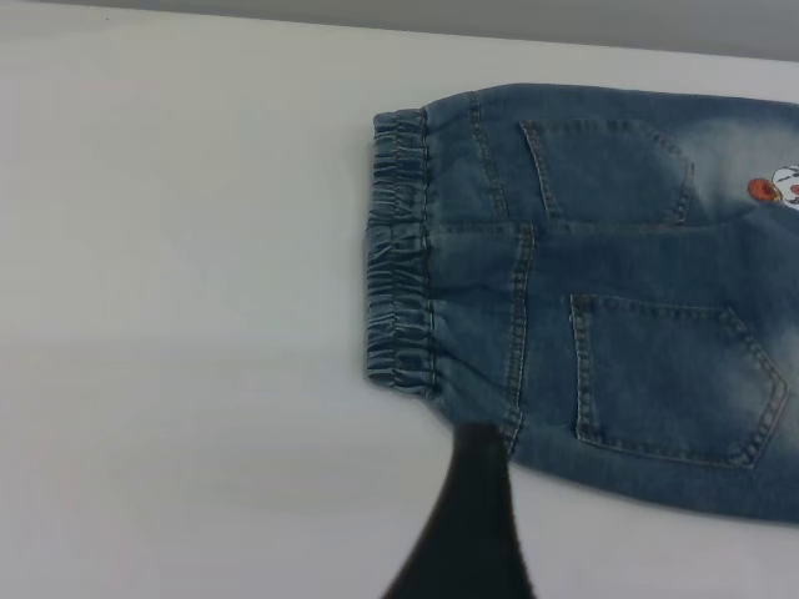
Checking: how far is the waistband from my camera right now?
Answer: 52.0 cm.
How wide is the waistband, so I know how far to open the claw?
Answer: 4.0 cm.
